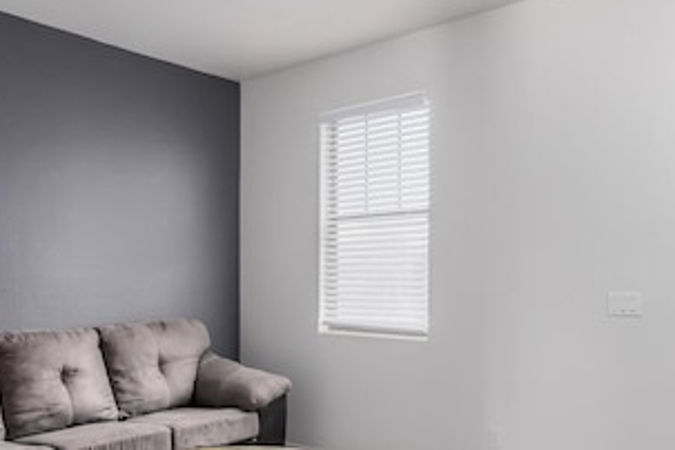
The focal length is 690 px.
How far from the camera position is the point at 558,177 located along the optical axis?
3488 mm

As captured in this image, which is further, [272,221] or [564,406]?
[272,221]

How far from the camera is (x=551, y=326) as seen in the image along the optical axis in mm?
3441

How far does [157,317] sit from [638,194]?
307 cm

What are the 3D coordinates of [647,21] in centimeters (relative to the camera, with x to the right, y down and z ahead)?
(147, -95, 326)

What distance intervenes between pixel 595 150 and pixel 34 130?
122 inches

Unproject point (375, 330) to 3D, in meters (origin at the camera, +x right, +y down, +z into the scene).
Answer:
(0.25, 0.68, 4.31)

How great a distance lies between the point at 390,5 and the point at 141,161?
1.91 meters

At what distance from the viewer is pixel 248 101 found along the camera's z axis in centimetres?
519

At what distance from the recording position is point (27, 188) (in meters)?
4.05

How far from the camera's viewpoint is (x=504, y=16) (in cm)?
378

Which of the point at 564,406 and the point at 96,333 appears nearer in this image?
the point at 564,406

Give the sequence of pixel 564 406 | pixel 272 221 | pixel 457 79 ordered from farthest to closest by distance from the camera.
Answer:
pixel 272 221 → pixel 457 79 → pixel 564 406

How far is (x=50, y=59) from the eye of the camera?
4.21 metres

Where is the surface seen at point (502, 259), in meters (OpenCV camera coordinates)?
(0.90, 0.19, 3.67)

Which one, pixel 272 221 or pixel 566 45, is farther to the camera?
pixel 272 221

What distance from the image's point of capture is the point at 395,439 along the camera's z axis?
406 centimetres

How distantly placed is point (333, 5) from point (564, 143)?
4.70ft

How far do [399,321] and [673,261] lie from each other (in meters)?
1.68

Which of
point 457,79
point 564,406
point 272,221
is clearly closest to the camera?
point 564,406

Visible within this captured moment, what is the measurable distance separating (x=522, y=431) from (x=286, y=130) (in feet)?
8.50

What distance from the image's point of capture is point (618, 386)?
10.4 ft

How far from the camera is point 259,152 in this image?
507cm
